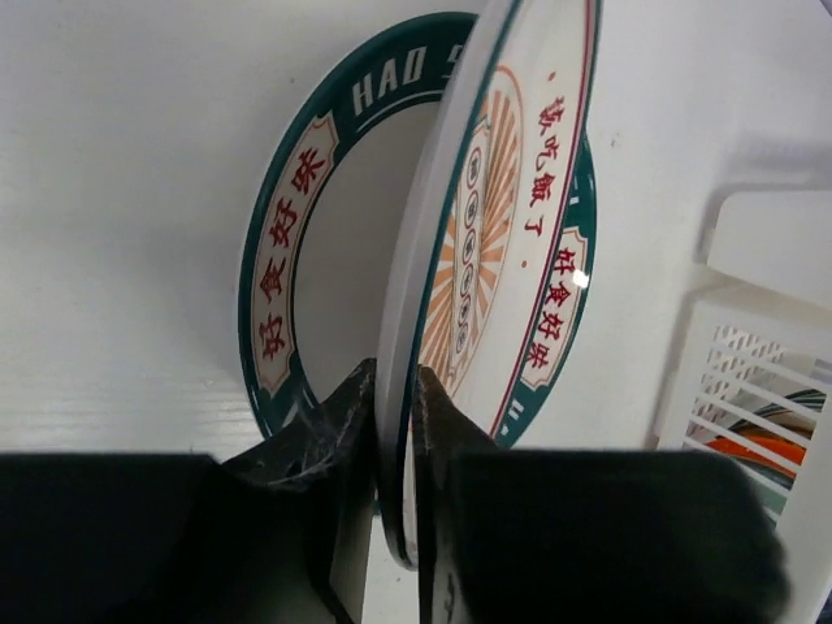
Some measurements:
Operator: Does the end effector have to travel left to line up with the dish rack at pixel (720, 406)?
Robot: Nope.
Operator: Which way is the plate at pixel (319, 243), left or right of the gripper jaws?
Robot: Left.
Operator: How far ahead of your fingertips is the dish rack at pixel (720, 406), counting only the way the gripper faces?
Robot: 11.4 cm.
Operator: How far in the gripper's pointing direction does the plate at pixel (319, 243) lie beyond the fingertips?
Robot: 6.1 cm.
